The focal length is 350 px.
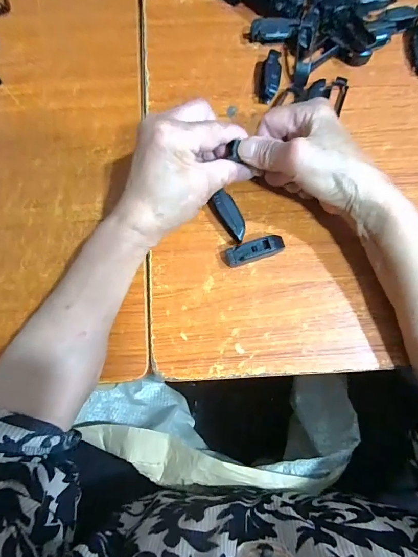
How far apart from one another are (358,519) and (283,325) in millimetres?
162

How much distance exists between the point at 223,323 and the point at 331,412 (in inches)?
7.08

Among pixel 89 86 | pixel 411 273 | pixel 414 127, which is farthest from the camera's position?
pixel 89 86

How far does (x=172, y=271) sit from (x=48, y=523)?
218mm

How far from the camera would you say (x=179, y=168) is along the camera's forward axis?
28.4 cm

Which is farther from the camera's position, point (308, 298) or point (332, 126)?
point (308, 298)

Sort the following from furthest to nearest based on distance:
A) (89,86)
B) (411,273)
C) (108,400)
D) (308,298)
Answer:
(108,400) → (89,86) → (308,298) → (411,273)

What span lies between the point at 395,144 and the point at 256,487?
0.367 metres

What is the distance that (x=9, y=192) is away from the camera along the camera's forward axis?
1.235ft

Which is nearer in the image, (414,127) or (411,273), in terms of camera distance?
(411,273)

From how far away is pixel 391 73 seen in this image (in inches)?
14.64

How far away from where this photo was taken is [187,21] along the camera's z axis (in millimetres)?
396

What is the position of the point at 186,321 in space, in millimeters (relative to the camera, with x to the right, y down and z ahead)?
(-20, 41, 325)

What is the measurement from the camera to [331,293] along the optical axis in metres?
0.325

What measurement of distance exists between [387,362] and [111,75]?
1.331 ft

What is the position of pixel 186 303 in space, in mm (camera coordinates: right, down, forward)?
(-20, 25, 328)

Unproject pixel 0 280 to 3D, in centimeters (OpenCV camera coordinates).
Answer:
(-20.6, 0.4, 36.1)

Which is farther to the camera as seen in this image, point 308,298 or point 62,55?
point 62,55

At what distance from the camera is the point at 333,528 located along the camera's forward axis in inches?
8.96

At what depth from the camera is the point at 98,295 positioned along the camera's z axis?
29.2 centimetres

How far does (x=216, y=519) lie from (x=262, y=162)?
0.928 feet

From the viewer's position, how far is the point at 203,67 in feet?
1.264

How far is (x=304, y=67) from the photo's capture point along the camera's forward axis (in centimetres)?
36.1
